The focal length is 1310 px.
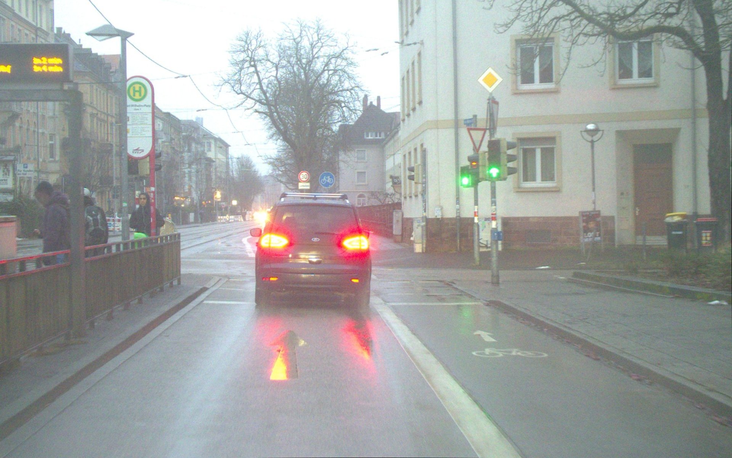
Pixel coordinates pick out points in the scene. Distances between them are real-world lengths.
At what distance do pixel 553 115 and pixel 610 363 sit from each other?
27.2m

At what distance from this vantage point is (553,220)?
3988cm

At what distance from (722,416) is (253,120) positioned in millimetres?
59377

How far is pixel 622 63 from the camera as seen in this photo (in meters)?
39.0

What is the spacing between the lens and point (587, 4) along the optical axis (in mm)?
39336

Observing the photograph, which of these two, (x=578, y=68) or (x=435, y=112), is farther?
(x=435, y=112)

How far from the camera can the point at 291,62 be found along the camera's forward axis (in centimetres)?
7810

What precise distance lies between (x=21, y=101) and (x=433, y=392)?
19.7ft

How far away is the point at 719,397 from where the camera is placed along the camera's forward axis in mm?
10040

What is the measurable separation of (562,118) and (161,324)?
25365 millimetres

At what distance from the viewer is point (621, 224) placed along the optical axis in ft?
128

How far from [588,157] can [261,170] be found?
31.3 meters

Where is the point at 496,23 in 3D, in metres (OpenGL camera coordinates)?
(4.11, 6.17, -40.39)

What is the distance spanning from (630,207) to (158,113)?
812 inches

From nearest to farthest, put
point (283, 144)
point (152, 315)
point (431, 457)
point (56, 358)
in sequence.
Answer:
point (431, 457) < point (56, 358) < point (152, 315) < point (283, 144)

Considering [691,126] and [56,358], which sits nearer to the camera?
[56,358]

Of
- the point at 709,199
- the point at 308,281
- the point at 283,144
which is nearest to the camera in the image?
the point at 308,281

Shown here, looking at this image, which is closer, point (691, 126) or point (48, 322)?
point (48, 322)

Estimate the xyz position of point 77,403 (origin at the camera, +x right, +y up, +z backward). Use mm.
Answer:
(-2246, -1397, -10259)

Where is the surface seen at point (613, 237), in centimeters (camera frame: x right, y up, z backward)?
(707, -36, -3689)

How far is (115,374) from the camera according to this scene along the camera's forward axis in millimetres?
11875

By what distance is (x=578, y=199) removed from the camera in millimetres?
39605

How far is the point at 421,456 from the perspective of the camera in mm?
8033
